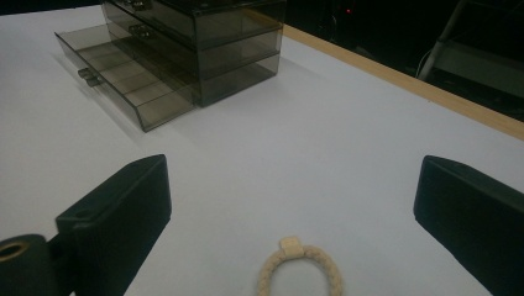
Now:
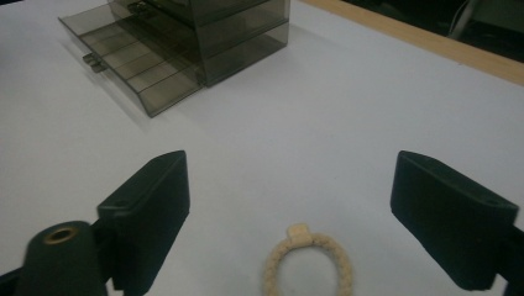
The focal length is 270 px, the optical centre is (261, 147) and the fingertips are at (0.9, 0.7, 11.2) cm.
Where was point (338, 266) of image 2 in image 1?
[328, 277]
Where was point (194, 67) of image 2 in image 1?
[190, 87]
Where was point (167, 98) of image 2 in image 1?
[161, 115]
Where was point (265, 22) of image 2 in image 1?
[257, 52]
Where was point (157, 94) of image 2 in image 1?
[151, 110]
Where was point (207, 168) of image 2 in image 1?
[199, 182]
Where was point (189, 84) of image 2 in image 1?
[184, 103]
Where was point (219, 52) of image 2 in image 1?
[215, 75]
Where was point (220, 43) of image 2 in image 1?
[217, 67]
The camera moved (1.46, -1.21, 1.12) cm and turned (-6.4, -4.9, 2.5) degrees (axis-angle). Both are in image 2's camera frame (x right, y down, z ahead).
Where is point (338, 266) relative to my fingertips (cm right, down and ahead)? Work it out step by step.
In image 1: (328, 277)
Lens distortion: small
With the camera's turn undone = (328, 277) rotated by (6.4, 4.9, -2.5) degrees = (354, 241)
Parallax in y = 241 - 266 = -25 px
Pixels from centre = 241 - 147 = 94 px
Depth = (focal length * move down - pixels from centre * move ahead) / parallax = (270 * (-1.21) - 94 * 1.12) / (-25) = (-326.7 - 105.28) / (-25) = -431.98 / (-25) = 17.3 cm
Right of the camera = (x - centre x) * depth / focal length = (338 - 261) * 17.3 / 270 = 4.9 cm
Down from the camera = (y - centre y) * depth / focal length = (266 - 147) * 17.3 / 270 = 7.6 cm
From the fingertips = (right, down, depth) - fingertips = (4.9, 7.6, 17.3) - (0.9, 0.7, 11.2) = (4.0, 6.9, 6.1) cm
Would the fingertips close on that exact spot? no
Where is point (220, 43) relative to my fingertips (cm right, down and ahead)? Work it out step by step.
In image 1: (217, 67)
Lens distortion: small
With the camera's turn undone = (217, 67) rotated by (6.4, 4.9, -2.5) degrees = (235, 36)
Parallax in x = 235 - 220 = 15 px
Pixels from centre = 235 - 261 = -26 px
Depth = (focal length * move right - pixels from centre * move ahead) / parallax = (270 * 1.46 - (-26) * 1.12) / 15 = (394.2 - (-29.12)) / 15 = 423.32 / 15 = 28.2 cm
Right of the camera = (x - centre x) * depth / focal length = (220 - 261) * 28.2 / 270 = -4.3 cm
Down from the camera = (y - centre y) * depth / focal length = (43 - 147) * 28.2 / 270 = -10.9 cm
From the fingertips = (right, down, depth) - fingertips = (-4.3, -10.9, 28.2) - (0.9, 0.7, 11.2) = (-5.2, -11.6, 17.0) cm
Would the fingertips close on that exact spot? no
